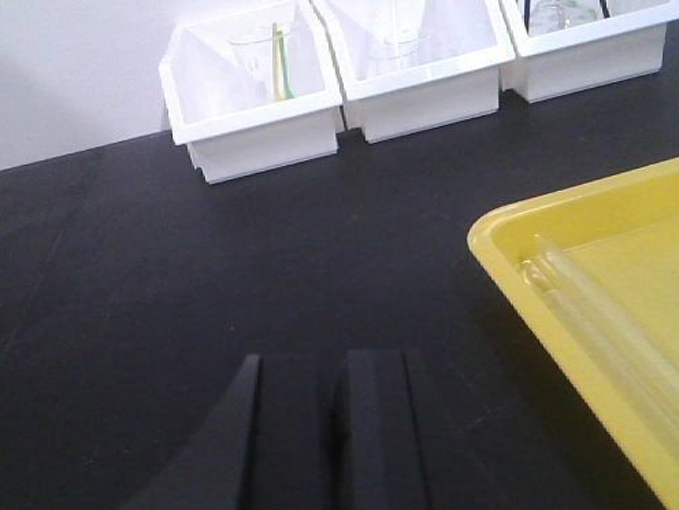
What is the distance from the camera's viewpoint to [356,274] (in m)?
0.457

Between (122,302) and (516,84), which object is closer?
(122,302)

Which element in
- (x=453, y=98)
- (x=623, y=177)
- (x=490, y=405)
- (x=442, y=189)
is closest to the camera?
(x=490, y=405)

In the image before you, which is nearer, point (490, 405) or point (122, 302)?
point (490, 405)

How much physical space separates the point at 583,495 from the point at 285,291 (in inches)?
9.22

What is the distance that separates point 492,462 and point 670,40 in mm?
588

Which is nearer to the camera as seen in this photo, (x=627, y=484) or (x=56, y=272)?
(x=627, y=484)

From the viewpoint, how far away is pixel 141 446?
0.362 metres

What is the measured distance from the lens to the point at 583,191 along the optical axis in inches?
16.48

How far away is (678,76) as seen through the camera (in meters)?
0.628

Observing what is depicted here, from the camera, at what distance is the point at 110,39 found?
2.485ft

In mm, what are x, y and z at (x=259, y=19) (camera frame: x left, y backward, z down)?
(90, -757, -266)

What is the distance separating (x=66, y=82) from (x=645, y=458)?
726 mm

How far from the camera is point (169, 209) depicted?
0.613 m

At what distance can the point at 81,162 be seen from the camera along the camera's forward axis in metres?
0.775

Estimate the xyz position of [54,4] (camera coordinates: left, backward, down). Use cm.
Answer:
(31.2, -73.2, -27.4)

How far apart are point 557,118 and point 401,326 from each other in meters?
0.305

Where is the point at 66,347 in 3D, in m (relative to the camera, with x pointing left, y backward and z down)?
(0.183, -0.456, 0.062)

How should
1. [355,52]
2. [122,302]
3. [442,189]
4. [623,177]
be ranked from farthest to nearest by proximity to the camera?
[355,52]
[442,189]
[122,302]
[623,177]

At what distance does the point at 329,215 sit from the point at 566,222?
19.0 cm

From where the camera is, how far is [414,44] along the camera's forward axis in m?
0.793

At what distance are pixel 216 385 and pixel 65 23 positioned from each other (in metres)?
0.538

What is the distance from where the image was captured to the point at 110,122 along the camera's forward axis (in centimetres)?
80.4
